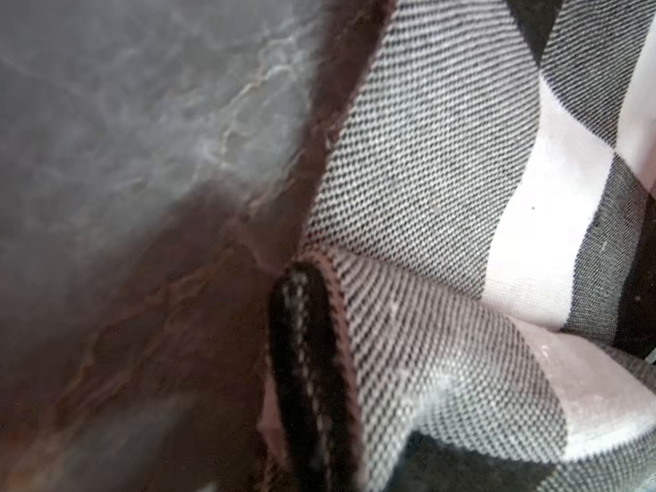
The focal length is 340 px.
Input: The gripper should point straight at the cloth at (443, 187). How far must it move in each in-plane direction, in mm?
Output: 26 mm to the right, then 59 mm up
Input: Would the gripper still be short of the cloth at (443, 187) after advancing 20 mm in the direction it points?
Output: Yes
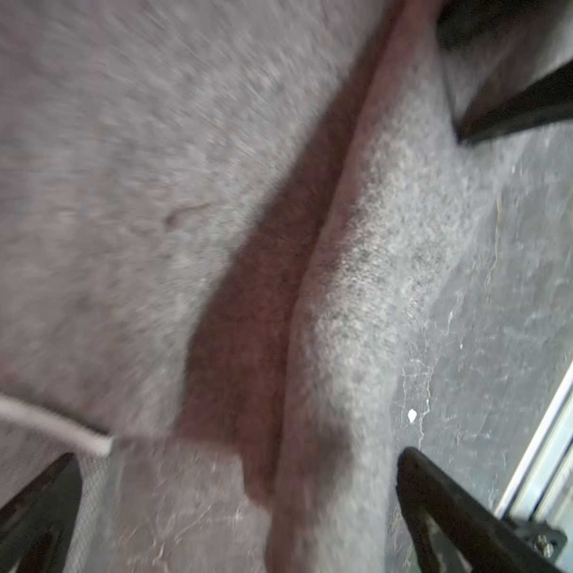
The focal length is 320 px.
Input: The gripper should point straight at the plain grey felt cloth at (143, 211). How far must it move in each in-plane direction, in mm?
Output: 44 mm to the left, then 49 mm up
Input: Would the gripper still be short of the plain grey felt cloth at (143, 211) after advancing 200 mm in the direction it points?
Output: No
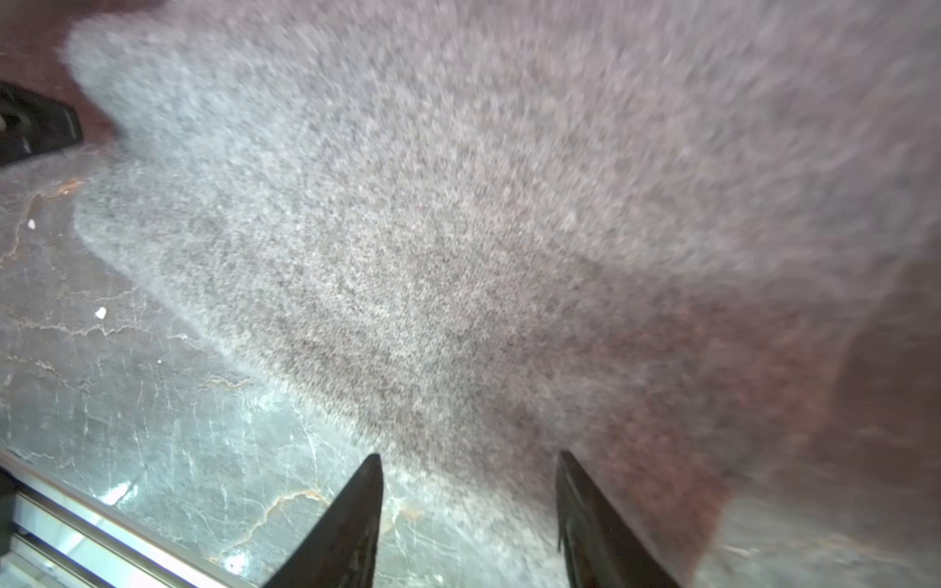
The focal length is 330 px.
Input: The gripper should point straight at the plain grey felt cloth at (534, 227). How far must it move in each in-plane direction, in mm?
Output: 24 mm to the right, then 53 mm up
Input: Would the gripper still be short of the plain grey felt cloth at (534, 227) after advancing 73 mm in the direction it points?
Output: No
